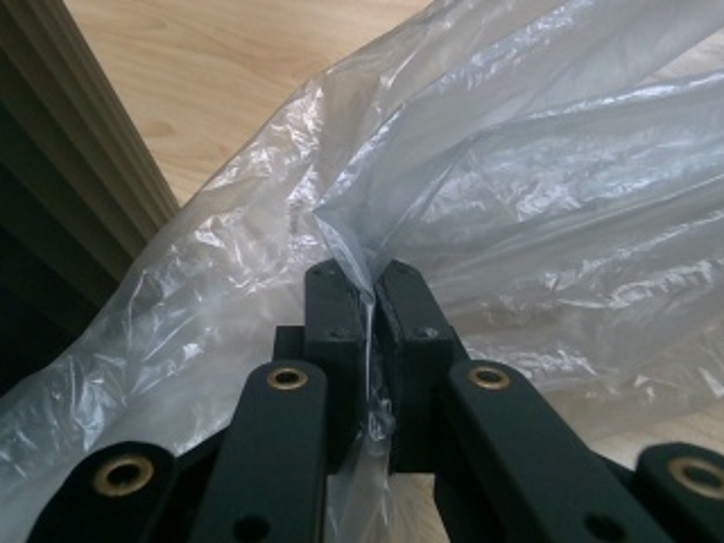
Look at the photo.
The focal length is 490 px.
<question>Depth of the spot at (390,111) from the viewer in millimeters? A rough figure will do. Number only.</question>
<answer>142</answer>
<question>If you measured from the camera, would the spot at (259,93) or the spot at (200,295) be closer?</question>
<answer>spot at (200,295)</answer>
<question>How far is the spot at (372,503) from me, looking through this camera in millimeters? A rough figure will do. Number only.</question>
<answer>83</answer>
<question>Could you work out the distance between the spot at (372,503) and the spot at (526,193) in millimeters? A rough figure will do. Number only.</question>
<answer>91</answer>
